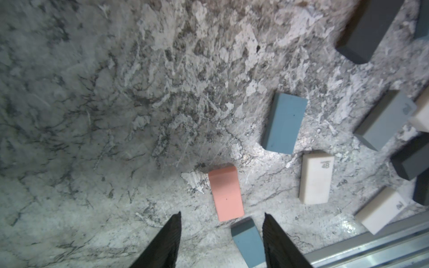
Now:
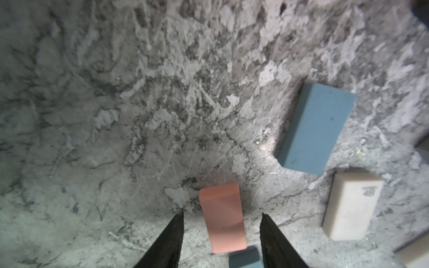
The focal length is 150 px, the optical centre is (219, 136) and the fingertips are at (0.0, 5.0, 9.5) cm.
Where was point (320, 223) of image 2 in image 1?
[297, 194]
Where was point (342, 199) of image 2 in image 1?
[308, 172]
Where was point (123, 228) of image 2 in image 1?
[147, 209]
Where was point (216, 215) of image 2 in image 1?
[220, 190]
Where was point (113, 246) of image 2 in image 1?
[138, 225]
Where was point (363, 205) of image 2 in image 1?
[323, 175]
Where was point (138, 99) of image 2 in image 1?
[165, 108]
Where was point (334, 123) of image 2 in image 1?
[295, 118]
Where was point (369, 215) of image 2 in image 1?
[328, 182]
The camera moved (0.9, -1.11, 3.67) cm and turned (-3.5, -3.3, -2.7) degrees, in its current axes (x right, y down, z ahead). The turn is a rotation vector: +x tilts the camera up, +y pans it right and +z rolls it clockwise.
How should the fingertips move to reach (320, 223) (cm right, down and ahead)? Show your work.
Same point in image 1: (297, 194)
Lens distortion: small
Without the rotation = (297, 194) rotated by (3.5, 3.3, 2.7) degrees = (304, 189)
Parallax in y = 189 - 223 = -34 px
Pixels from centre = 189 - 136 = 53 px
Depth = (focal length · move down - pixels from centre · move ahead) / parallax = (150 · (-1.11) - 53 · 3.67) / (-34) = (-166.5 - 194.51) / (-34) = -361.01 / (-34) = 10.6 cm
Right of the camera ≈ 7.2 cm
Down from the camera ≈ 5.8 cm
From the fingertips = (right, down, depth) - fingertips = (7.2, 5.8, 10.6) - (0.0, 5.0, 9.5) = (7.2, 0.8, 1.1) cm
Is that point where the fingertips would close? no
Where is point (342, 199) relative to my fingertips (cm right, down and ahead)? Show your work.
Same point in image 1: (308, 172)
Lens distortion: small
Without the rotation = (308, 172) rotated by (3.5, 3.3, 2.7) degrees = (317, 168)
Parallax in y = 168 - 199 = -31 px
Pixels from centre = 168 - 136 = 32 px
Depth = (focal length · move down - pixels from centre · move ahead) / parallax = (150 · (-1.11) - 32 · 3.67) / (-31) = (-166.5 - 117.44) / (-31) = -283.94 / (-31) = 9.2 cm
Right of the camera ≈ 7.6 cm
Down from the camera ≈ 3.6 cm
From the fingertips = (right, down, depth) - fingertips = (7.6, 3.6, 9.2) - (0.0, 5.0, 9.5) = (7.6, -1.4, -0.3) cm
Is that point where the fingertips would close? no
